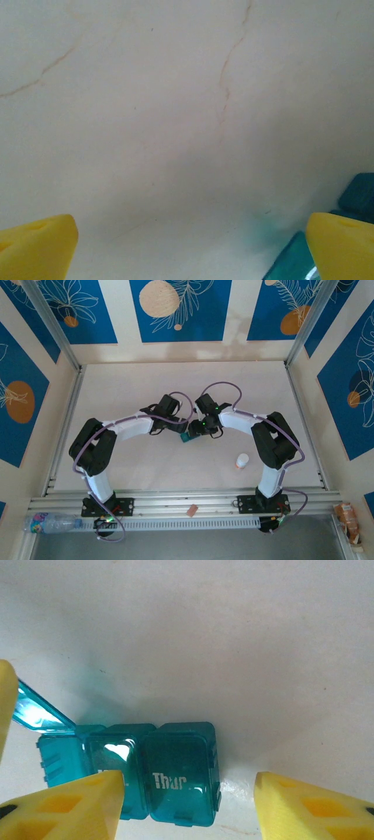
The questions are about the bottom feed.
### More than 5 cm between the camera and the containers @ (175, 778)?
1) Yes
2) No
1

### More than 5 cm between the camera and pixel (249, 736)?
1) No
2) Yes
2

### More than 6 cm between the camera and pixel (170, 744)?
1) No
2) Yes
2

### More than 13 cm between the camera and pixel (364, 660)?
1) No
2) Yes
1

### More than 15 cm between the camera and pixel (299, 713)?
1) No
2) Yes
1

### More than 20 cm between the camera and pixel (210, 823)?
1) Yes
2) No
2

